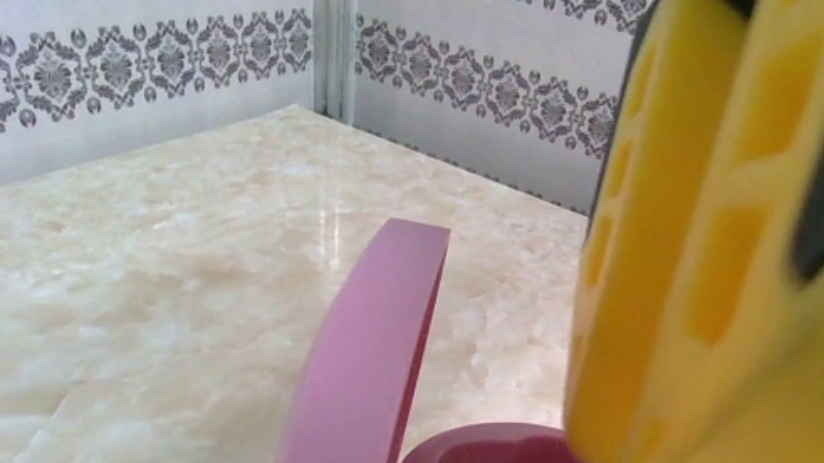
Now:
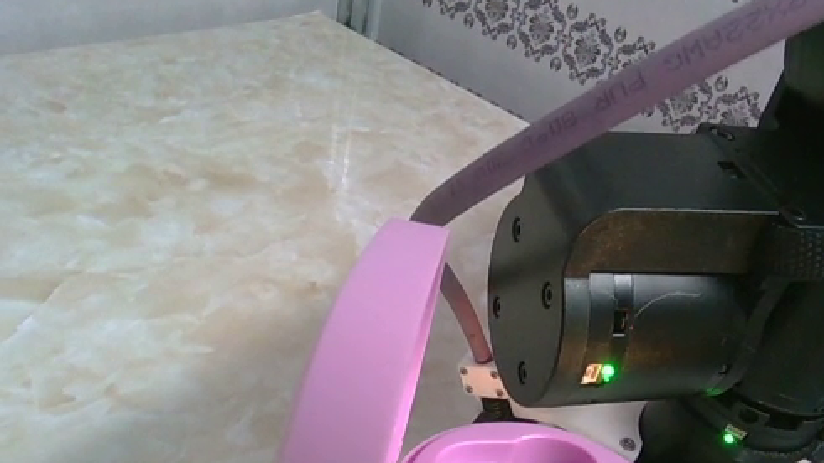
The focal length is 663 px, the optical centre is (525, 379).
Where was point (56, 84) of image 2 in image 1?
[54, 205]
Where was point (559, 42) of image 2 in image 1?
[526, 106]
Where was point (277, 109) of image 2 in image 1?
[263, 202]
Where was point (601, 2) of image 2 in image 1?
[561, 65]
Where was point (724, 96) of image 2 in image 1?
hidden
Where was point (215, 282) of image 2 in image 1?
[214, 376]
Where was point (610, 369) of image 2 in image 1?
moved
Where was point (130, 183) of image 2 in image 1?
[127, 290]
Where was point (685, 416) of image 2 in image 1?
hidden
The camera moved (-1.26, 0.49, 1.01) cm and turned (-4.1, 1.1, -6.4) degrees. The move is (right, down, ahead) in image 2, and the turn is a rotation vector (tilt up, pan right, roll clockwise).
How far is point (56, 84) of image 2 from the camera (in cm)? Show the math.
Match in image 1: (54, 205)
Lens distortion: small
Without the rotation = (54, 205) rotated by (4.1, -1.1, 6.4) degrees = (49, 96)
Parallax in y = 96 - 84 = 12 px
Pixels from centre = 96 - 379 = -283 px
Depth = (focal length · move down - pixels from centre · move ahead) / parallax = (663 · 0.49 - (-283) · 1.01) / 12 = (324.87 - (-285.83)) / 12 = 610.7 / 12 = 50.9 cm
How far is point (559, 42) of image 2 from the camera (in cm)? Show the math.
Match in image 1: (526, 106)
Lens distortion: small
Without the rotation = (526, 106) rotated by (4.1, -1.1, 6.4) degrees = (547, 50)
Parallax in x = 547 - 559 = -12 px
Pixels from centre = 547 - 525 = 22 px
Depth = (focal length · move right - pixels from centre · move ahead) / parallax = (663 · (-1.26) - 22 · 1.01) / (-12) = (-835.38 - 22.22) / (-12) = -857.6 / (-12) = 71.5 cm
